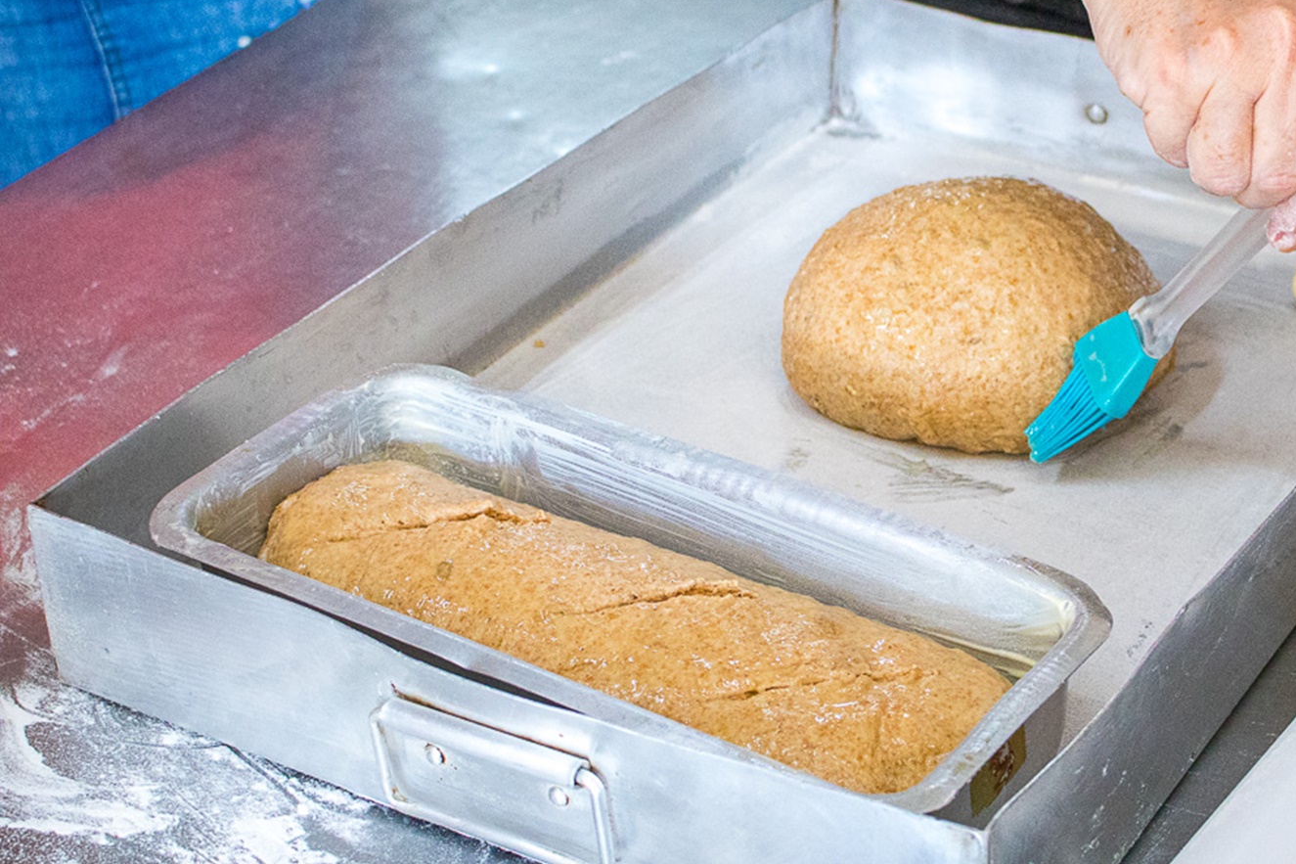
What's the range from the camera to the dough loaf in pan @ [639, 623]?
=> Approx. 0.832 meters.
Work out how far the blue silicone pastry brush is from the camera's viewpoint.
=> Approx. 0.941 meters.
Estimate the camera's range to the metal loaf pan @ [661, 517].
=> Approx. 0.894 meters.
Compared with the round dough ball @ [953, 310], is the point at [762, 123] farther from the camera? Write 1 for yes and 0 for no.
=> 1
